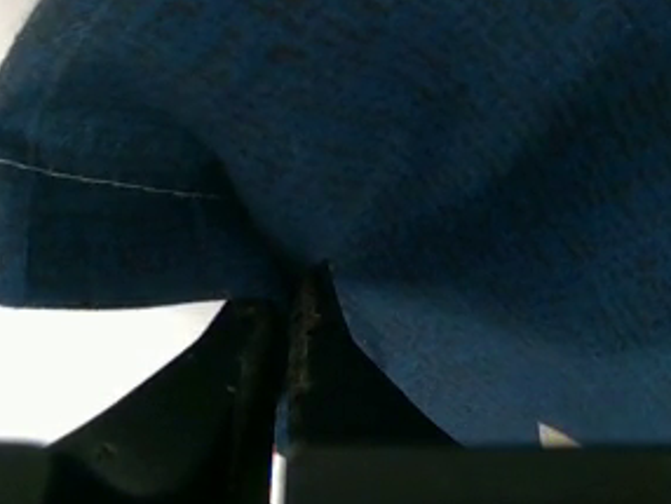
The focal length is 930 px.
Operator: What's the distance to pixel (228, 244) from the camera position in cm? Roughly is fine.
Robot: Somewhere near 14 cm.
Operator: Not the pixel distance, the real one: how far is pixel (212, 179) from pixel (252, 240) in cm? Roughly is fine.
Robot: Estimated: 1 cm.
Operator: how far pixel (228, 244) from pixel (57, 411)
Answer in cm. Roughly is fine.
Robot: About 7 cm apart.
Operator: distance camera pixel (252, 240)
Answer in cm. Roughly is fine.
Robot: About 14 cm.
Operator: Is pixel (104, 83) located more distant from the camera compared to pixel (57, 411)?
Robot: no
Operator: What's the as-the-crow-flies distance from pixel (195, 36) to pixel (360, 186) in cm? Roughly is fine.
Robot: roughly 3 cm
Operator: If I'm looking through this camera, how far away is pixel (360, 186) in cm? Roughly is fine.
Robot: About 13 cm.
